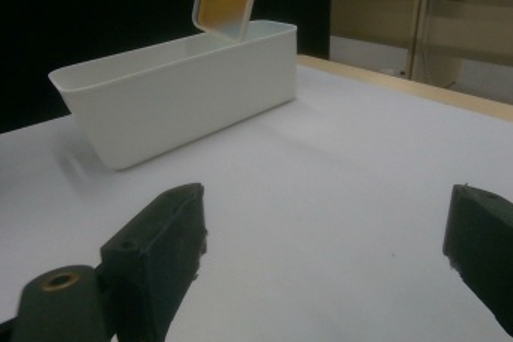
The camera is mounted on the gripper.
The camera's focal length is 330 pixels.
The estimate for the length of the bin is 25.0 cm.
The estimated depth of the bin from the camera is 33.6 cm.
